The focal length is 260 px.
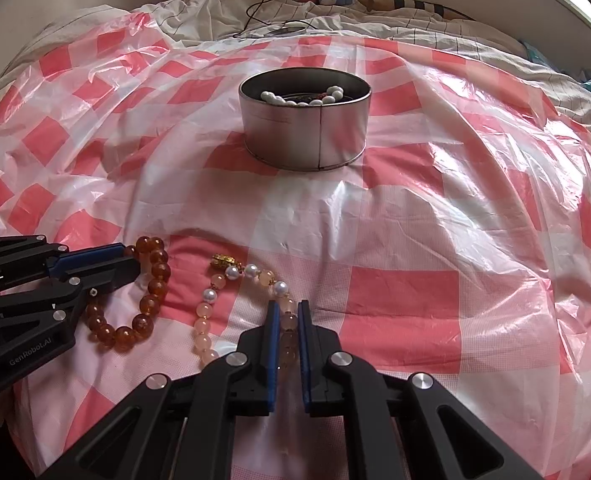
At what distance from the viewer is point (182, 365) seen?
0.327 feet

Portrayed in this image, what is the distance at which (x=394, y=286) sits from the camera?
0.368ft

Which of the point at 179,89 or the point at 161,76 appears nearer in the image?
the point at 179,89

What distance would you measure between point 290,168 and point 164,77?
12.29 inches

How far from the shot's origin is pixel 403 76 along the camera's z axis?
232 mm

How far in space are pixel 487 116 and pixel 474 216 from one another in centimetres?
19.0

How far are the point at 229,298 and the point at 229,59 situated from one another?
367 mm

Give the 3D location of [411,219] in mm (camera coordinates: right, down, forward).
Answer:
(62, -11, 129)

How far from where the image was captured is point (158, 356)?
103 mm

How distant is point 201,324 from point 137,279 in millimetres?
59

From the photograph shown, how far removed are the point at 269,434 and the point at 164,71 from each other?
46.5 centimetres

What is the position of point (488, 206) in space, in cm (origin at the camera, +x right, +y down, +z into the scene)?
(12.1, -2.2, 12.7)

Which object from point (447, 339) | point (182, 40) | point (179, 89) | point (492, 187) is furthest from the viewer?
point (182, 40)

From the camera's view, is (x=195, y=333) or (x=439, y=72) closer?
(x=195, y=333)

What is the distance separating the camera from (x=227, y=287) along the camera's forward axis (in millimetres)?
126

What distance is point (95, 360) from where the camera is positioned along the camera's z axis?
9.4cm

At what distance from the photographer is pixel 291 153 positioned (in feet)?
0.530

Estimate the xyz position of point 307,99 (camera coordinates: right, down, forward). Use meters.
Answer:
(0.010, -0.119, 0.196)

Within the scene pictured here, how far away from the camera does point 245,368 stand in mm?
75

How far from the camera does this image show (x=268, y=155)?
17.0 cm

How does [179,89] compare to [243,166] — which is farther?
[179,89]

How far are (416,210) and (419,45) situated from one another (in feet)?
1.900

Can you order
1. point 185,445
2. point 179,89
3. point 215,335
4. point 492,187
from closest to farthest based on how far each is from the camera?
point 185,445
point 215,335
point 492,187
point 179,89
